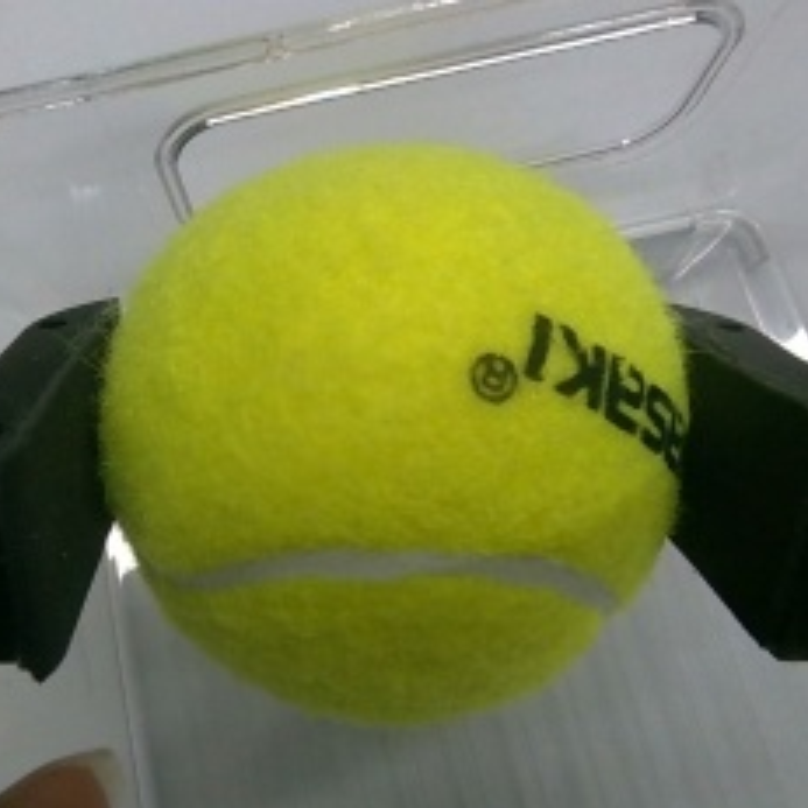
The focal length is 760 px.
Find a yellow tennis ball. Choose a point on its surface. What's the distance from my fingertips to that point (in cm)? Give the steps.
Where the fingertips would meet: pixel (366, 387), depth ≈ 10.8 cm
Yellow tennis ball: pixel (397, 397), depth ≈ 7.4 cm
Ahead = object depth - fingertip depth = 7.4 - 10.8 = -3.4 cm
Right of the fingertips ≈ 0.2 cm
Down from the fingertips ≈ 0.2 cm
Distance = √(ahead² + right² + down²) = √((-3.4)² + 0.2² + 0.2²) = 3.4 cm
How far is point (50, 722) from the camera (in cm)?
14.3
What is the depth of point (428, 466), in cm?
7.5
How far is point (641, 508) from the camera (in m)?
0.084
